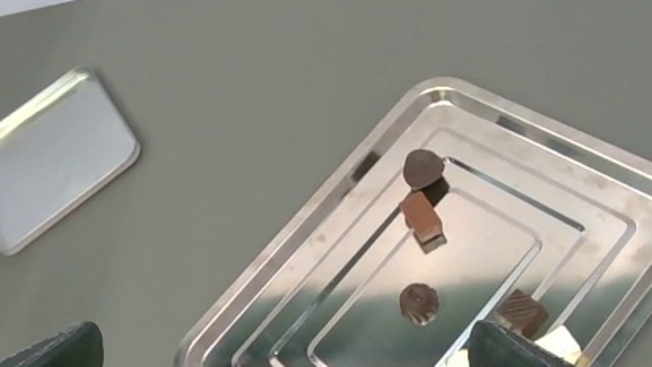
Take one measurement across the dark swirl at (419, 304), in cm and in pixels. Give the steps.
Physical span ≈ 3.0 cm
Edge pixels: (419, 284), (419, 325)
Span in pixels = 325 - 284 = 41 px
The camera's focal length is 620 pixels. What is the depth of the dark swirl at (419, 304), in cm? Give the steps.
Distance from the camera = focal length * physical span / span in pixels = 620 * 3.0 / 41 = 45.4 cm
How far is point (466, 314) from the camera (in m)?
0.44
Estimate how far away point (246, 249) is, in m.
0.53
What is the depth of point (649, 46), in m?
0.49
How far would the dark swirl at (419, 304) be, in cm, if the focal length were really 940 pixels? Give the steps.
Distance from the camera = focal length * physical span / span in pixels = 940 * 3.0 / 41 = 68.8 cm
